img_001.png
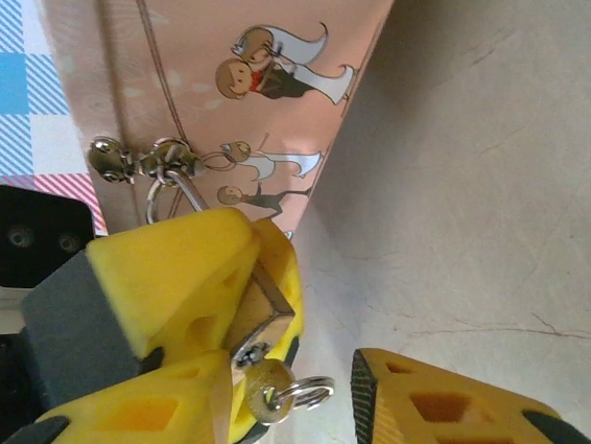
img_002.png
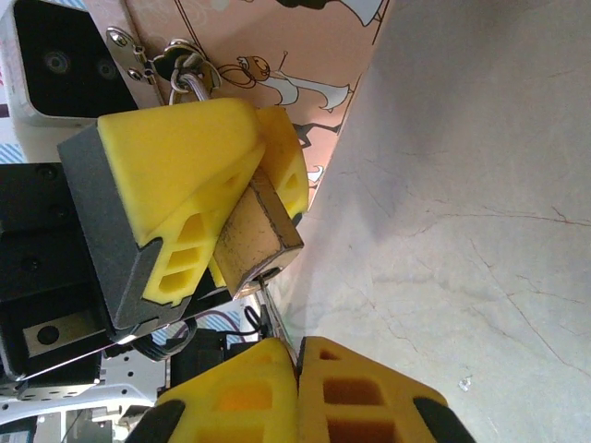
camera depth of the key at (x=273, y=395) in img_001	110mm.
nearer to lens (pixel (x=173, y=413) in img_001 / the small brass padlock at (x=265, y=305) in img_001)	Pixel (x=173, y=413) in img_001.
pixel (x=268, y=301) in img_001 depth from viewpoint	100mm.
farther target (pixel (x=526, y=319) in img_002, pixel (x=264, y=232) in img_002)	Pixel (x=526, y=319) in img_002.
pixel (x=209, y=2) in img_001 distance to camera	104mm.
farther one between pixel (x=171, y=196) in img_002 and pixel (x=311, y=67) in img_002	Pixel (x=311, y=67) in img_002.
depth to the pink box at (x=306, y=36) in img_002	96mm.
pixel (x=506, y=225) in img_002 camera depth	154mm.
